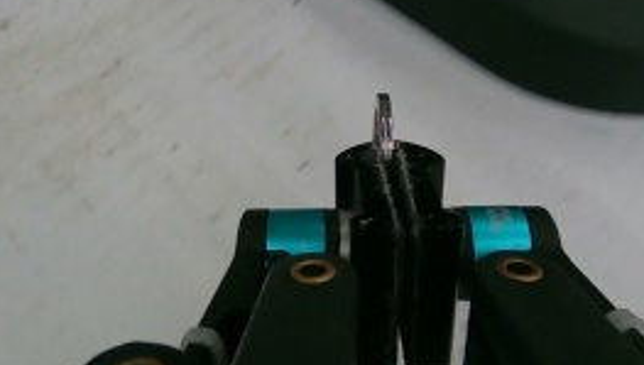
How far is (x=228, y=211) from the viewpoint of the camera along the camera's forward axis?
0.17 m

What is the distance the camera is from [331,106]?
0.619 feet

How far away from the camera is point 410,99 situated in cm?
18.9

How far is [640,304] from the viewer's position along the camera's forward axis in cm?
14.3

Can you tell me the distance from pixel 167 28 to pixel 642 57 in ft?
0.55

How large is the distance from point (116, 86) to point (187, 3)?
49 mm

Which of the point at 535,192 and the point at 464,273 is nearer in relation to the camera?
the point at 464,273

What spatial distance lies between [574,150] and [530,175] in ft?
0.06

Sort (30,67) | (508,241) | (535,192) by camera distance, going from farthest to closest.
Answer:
(30,67), (535,192), (508,241)

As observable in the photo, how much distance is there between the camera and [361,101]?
0.19 metres

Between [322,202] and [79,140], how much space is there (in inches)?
3.45

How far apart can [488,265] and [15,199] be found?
0.518ft

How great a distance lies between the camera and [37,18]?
0.730 feet

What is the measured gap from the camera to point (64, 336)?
0.15 m

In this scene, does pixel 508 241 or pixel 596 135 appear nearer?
pixel 508 241

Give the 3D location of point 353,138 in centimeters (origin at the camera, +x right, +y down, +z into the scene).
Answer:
(1.1, -1.5, 18.1)

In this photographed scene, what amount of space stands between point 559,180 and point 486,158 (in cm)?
2.4

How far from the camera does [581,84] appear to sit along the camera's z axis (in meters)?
0.17

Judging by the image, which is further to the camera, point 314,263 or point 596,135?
point 596,135

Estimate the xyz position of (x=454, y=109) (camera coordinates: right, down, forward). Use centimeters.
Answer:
(4.6, -2.5, 18.5)

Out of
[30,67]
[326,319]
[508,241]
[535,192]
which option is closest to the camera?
[326,319]

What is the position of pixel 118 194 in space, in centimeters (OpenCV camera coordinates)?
(-6.5, 0.4, 17.4)

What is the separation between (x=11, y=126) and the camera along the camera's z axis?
0.19 m
